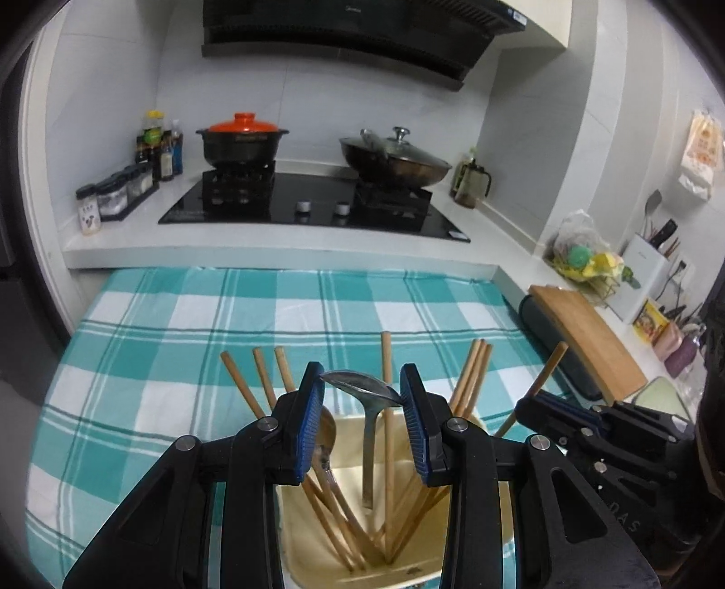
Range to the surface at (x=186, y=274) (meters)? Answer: The surface at (x=186, y=274) lies at roughly 0.445 meters from the camera.
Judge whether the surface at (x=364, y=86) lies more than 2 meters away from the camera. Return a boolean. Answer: False
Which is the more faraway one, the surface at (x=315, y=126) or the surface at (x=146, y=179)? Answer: Between the surface at (x=315, y=126) and the surface at (x=146, y=179), the object deeper in the scene is the surface at (x=315, y=126).
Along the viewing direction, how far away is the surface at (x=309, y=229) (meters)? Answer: From where the picture was taken, the surface at (x=309, y=229) is about 0.557 meters away.
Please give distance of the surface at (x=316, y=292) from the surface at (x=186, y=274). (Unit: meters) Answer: Straight-line distance, the surface at (x=316, y=292) to the surface at (x=186, y=274): 0.252 meters.
